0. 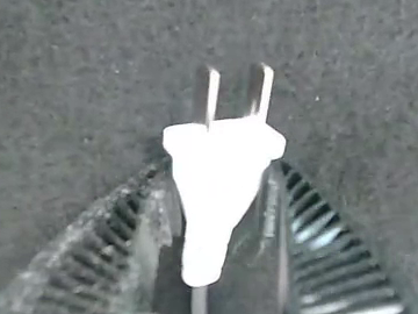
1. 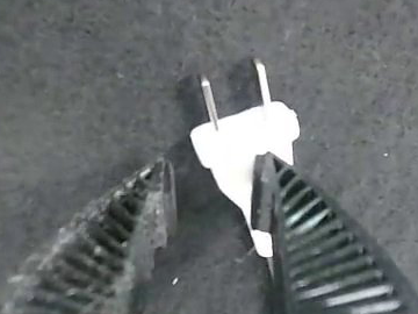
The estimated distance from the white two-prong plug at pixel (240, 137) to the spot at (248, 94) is 1cm.
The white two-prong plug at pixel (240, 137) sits 12cm from the camera.
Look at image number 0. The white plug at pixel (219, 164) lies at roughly 11cm from the camera.
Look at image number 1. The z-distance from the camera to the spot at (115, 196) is 11cm.
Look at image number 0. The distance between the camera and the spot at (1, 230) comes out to 12cm.
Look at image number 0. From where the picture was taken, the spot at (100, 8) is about 10cm away.
